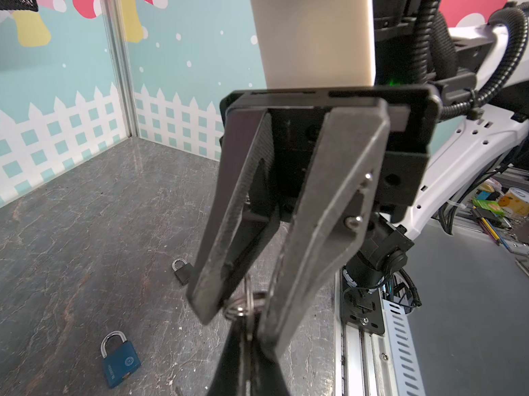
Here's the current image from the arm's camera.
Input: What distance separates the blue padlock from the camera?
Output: Roughly 0.301 m
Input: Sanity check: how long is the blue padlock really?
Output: Roughly 0.067 m
